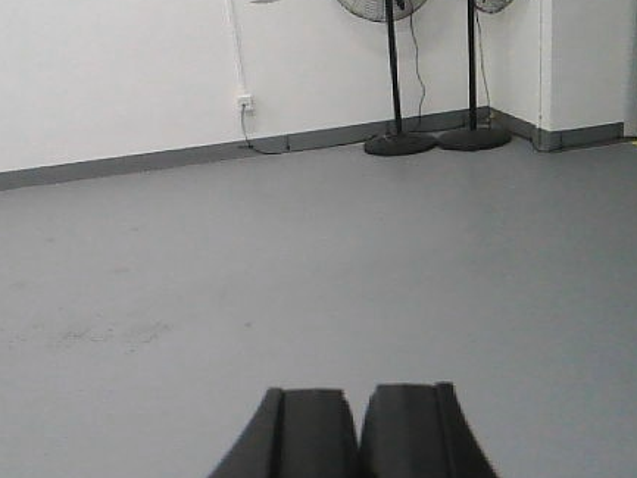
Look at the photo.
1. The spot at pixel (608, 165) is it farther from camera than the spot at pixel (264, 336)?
Yep
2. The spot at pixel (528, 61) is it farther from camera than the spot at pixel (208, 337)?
Yep
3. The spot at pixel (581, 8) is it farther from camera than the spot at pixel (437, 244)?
Yep
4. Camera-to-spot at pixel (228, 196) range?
3.42m
